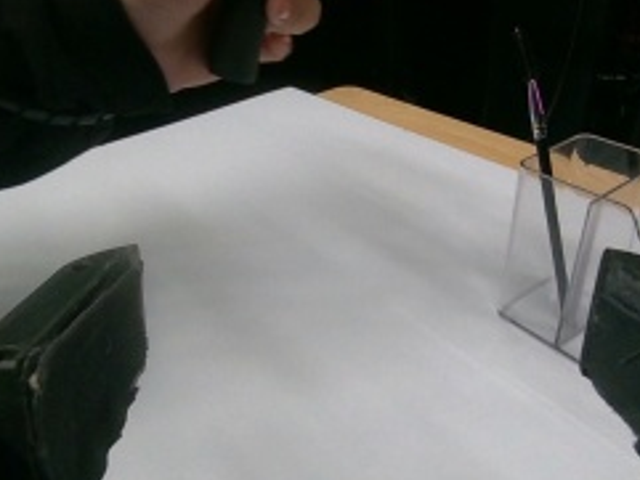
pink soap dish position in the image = no pink soap dish visible
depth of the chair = not visible
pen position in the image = column 545, row 186
